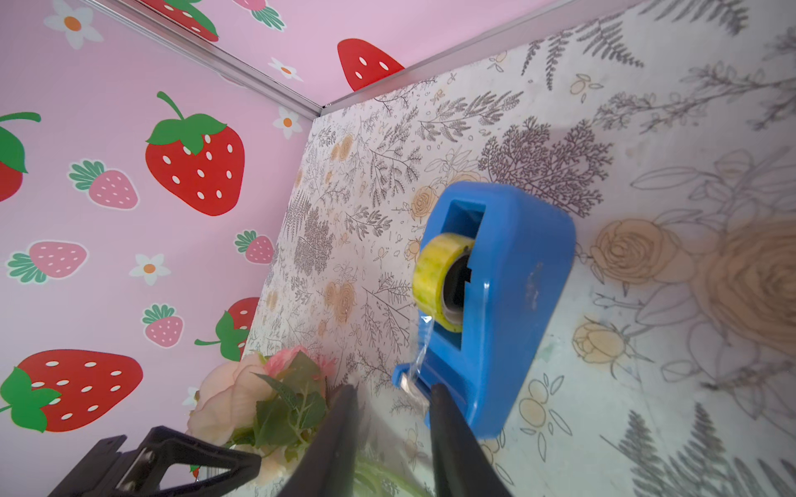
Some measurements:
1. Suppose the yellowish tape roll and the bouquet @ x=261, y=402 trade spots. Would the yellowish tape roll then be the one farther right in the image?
no
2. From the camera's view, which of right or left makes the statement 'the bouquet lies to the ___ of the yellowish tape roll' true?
left
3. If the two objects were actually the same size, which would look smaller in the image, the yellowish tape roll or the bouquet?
the bouquet
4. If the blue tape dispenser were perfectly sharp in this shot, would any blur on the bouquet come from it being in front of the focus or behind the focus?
behind the focus
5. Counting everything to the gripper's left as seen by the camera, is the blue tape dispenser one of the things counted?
no
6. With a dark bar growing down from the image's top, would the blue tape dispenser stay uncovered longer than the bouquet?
no
